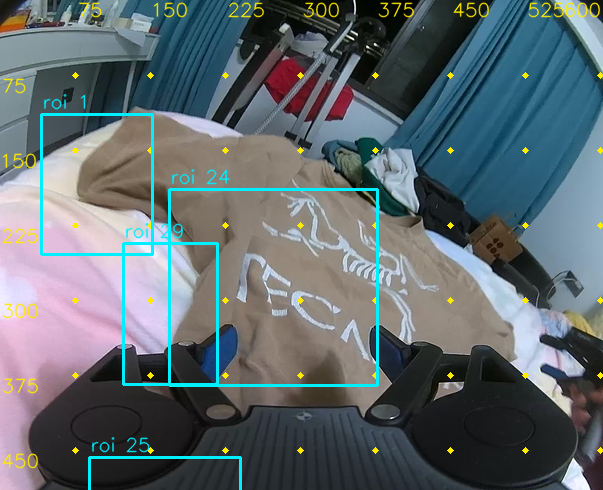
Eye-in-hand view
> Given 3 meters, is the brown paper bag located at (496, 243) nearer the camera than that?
yes
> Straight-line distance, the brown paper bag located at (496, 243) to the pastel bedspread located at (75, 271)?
I'd say 1.99 meters.
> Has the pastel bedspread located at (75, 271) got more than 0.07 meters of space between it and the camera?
yes
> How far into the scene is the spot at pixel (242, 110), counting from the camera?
Roughly 1.04 meters from the viewpoint.
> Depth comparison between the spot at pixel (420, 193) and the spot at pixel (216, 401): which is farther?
The spot at pixel (420, 193), by depth.
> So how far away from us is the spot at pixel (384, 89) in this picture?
The depth is 1.45 meters.
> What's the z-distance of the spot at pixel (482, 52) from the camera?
Its depth is about 1.03 meters.
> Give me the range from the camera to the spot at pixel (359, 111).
Around 1.43 meters.
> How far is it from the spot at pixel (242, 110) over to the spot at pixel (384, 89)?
They're about 0.96 meters apart.
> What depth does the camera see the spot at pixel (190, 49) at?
Looks like 1.13 meters.
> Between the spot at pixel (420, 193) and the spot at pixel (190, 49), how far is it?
Estimated: 1.46 meters.
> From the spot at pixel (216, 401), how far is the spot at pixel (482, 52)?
Approximately 1.91 meters.
